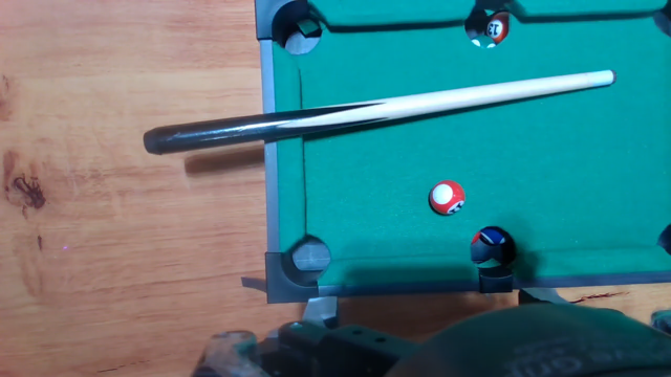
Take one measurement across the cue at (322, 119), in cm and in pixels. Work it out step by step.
True size ≈ 34.7 cm
Edge pixels: (144, 143), (614, 82)
Apparent size = √((614 - 144)² + (143 - 82)²) = 474 px
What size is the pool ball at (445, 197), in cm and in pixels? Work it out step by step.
True size ≈ 2.6 cm
Edge pixels: (429, 197), (464, 197)
Apparent size = 464 - 429 = 35 px
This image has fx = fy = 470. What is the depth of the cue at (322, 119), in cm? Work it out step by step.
Distance from the camera = focal length · true size / apparent size = 470 · 34.7 / 474 = 34.4 cm
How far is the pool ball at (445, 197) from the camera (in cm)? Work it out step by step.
Distance from the camera = focal length · true size / apparent size = 470 · 2.6 / 35 = 34.9 cm
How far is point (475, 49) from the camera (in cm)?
36.6
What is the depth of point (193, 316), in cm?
42.8
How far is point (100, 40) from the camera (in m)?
0.420
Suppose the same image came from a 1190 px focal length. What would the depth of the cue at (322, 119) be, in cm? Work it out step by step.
Distance from the camera = focal length · true size / apparent size = 1190 · 34.7 / 474 = 87.1 cm
